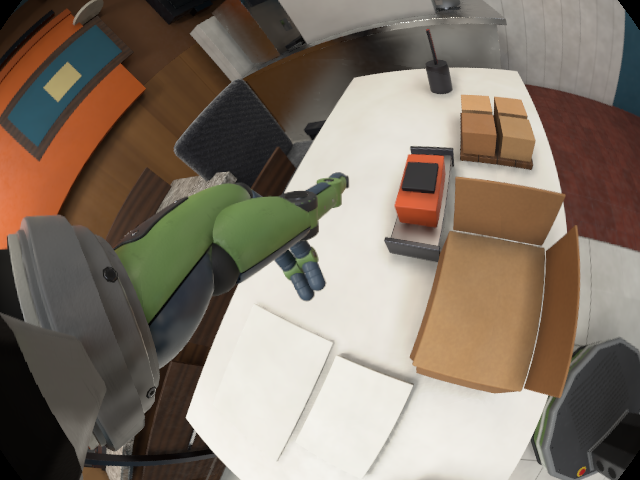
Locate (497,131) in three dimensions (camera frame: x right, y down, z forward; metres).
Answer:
(0.475, -0.290, 0.440)

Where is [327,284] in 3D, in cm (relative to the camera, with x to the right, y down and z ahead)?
(1.7, 10.0, 51.2)

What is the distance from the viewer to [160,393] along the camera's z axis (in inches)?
24.36

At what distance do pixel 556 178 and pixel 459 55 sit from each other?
1.114 meters

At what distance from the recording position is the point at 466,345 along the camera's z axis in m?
0.227

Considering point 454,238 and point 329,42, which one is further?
point 329,42

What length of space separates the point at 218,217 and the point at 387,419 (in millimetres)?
421

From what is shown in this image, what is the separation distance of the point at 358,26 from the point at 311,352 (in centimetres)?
175.9

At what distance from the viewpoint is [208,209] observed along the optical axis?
0.081 metres

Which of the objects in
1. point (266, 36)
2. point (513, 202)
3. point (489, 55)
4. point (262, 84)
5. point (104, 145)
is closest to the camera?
point (513, 202)

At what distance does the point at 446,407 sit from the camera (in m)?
0.282

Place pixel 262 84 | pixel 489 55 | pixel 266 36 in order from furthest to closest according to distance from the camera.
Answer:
pixel 262 84 → pixel 266 36 → pixel 489 55

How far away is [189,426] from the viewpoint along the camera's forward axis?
706 mm

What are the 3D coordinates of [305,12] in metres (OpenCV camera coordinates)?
(-0.099, -1.554, 1.025)

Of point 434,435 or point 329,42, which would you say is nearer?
point 434,435

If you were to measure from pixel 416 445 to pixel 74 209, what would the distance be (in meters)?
2.190

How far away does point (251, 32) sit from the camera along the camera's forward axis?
1.302 meters

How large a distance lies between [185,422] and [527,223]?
132.2cm

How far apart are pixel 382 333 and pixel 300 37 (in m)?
2.237

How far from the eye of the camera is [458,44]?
2.658 feet

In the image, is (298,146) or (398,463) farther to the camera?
(298,146)

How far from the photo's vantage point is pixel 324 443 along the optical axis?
1.055 feet

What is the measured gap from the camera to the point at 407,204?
1.297ft
